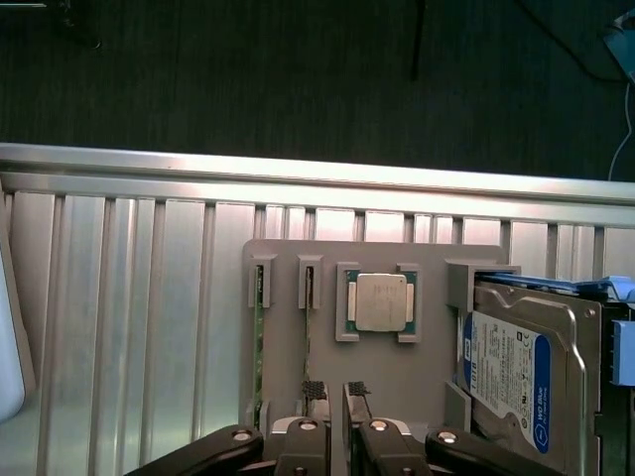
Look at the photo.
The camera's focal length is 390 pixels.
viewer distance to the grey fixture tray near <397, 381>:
304 millimetres.
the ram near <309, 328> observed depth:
299 millimetres.
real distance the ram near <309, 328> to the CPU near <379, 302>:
57 millimetres.
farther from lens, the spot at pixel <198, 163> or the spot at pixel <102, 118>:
The spot at pixel <102, 118>.
